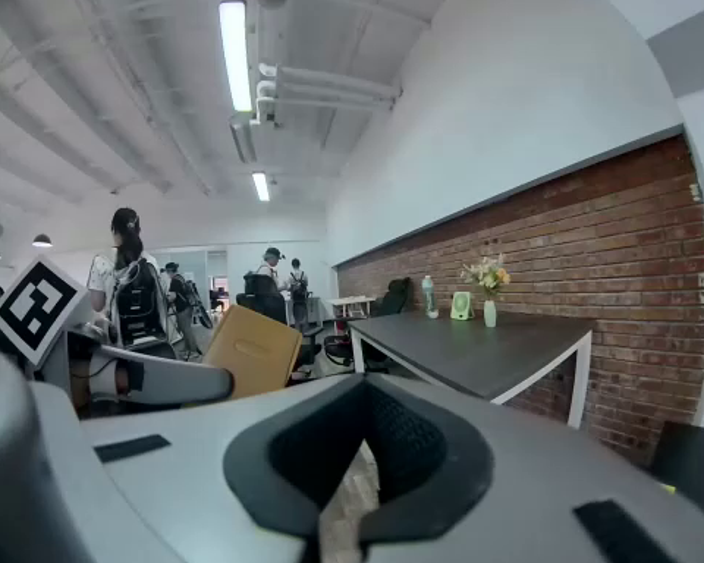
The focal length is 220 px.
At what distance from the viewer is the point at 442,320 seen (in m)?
1.255

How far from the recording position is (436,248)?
181.1 centimetres

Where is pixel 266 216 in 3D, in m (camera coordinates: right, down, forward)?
(-2.162, -1.606, 5.263)

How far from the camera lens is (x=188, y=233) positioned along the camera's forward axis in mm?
4831

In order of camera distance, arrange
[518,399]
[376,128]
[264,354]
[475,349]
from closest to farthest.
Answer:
1. [264,354]
2. [475,349]
3. [518,399]
4. [376,128]

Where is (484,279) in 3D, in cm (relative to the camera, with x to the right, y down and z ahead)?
(59.3, -0.5, 88.9)

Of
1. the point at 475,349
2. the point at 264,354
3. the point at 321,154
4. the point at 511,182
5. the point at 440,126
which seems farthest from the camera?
the point at 321,154

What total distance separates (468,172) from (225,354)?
59.25 inches

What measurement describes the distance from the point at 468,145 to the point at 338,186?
3.599 m

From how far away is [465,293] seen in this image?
1199mm

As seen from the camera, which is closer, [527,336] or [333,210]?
[527,336]

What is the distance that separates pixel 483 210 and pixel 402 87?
1.584 meters

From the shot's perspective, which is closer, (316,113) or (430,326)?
(430,326)

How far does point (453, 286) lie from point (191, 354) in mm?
3936

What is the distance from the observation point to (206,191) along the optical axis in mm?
4763

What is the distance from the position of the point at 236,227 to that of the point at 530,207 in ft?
18.757

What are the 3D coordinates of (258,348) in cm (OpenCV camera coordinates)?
(-8.6, 6.2, 19.6)

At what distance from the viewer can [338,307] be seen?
3.735m

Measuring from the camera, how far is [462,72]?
3.300 ft

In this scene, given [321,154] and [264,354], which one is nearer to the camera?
[264,354]

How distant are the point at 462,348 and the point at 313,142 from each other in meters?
3.608

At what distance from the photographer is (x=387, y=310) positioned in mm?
2254

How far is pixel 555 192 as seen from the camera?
2.574 feet
